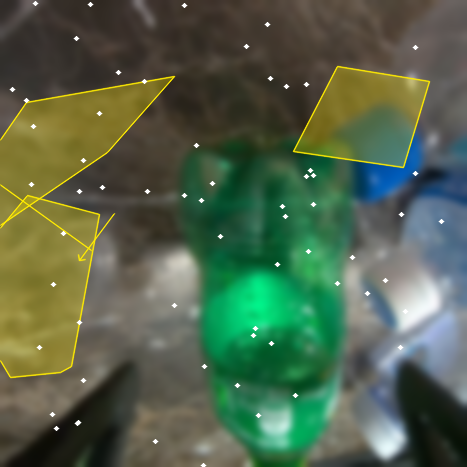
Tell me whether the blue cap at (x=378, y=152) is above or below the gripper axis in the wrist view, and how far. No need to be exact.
Target offset 0.07 m up.
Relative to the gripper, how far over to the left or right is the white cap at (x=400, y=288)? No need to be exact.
From here, 0.06 m to the right.
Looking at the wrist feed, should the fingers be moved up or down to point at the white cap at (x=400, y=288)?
The gripper should go up.
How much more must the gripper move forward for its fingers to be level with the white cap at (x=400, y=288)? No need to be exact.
0.03 m from the fingertips.
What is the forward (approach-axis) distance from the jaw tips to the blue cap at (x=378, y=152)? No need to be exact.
Estimated 0.03 m.
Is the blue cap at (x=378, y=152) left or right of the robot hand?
Going by the photo, right.
